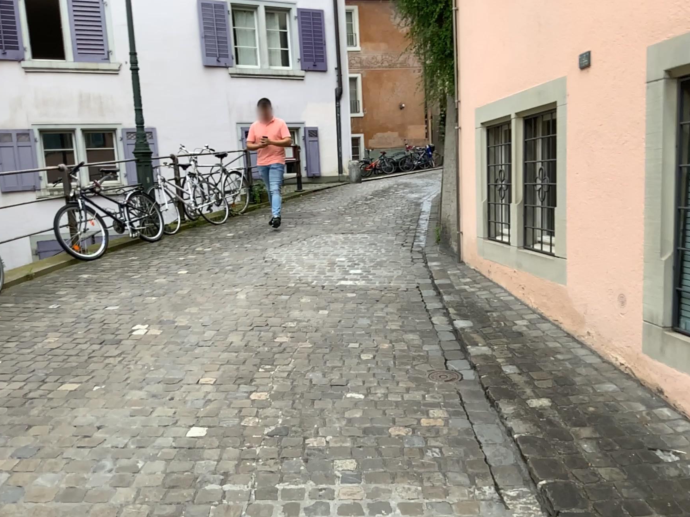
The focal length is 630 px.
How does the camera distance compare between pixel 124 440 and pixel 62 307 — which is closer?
pixel 124 440

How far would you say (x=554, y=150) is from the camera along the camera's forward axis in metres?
4.00

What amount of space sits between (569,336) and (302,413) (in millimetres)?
1726

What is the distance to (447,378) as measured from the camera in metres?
3.34

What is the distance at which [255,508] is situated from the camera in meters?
2.24

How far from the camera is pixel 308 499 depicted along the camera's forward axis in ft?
7.50

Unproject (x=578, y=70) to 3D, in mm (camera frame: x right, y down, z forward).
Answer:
(1288, -1040, 3502)

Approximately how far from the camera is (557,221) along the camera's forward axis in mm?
3897

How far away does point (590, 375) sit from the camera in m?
3.16

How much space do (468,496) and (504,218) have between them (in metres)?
3.00

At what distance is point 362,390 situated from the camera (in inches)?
127

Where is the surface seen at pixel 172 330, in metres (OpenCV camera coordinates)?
(-1.16, 0.49, 4.21)

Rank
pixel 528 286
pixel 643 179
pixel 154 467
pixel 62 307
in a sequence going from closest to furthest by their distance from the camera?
pixel 154 467 < pixel 643 179 < pixel 528 286 < pixel 62 307

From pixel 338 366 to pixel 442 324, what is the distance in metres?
0.95

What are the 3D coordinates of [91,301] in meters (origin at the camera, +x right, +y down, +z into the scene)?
(-2.01, 0.34, 4.97)

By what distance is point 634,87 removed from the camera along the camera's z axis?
298cm

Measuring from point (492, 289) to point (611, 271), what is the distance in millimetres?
1714

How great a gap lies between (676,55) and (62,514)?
2979 millimetres

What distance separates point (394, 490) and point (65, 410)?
1.66 m

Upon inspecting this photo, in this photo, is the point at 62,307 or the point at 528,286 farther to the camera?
the point at 62,307

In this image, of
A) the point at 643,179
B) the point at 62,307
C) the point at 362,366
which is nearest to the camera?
the point at 643,179

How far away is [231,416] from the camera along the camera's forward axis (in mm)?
2941
